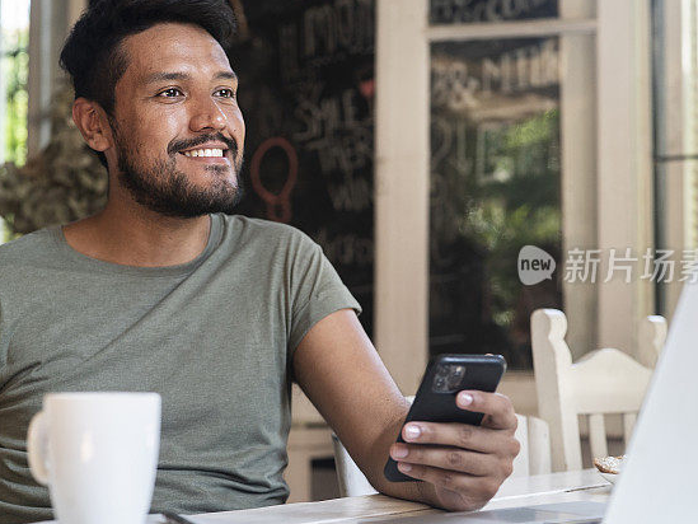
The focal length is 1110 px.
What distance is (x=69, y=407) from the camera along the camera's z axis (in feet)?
2.01

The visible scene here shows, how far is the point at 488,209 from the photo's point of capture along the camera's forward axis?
2.86 m

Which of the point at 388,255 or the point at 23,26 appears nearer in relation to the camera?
the point at 388,255

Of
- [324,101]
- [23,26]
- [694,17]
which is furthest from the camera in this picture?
[23,26]

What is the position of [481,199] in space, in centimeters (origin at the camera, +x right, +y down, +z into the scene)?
(34, -16, 287)

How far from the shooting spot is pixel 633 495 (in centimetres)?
69

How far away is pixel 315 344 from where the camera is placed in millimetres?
1364

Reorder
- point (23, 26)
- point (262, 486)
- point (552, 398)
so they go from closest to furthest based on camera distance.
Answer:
point (262, 486), point (552, 398), point (23, 26)

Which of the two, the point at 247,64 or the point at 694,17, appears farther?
the point at 247,64

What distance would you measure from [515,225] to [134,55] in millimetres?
1518

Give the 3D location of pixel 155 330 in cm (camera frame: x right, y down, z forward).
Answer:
(-23, 8, 131)

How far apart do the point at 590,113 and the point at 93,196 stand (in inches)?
50.8

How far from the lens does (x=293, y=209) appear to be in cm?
330

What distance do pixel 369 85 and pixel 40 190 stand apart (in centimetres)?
97

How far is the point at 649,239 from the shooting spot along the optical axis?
2682mm

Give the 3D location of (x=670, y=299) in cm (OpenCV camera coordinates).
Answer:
(76, 9, 266)

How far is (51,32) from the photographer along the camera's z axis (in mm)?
3955

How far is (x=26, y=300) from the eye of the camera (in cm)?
130

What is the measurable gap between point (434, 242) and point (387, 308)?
0.24 m

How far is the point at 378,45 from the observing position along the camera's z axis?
282cm

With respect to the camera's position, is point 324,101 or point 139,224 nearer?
point 139,224

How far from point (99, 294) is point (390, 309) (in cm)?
151

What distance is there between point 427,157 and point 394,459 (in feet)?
6.23
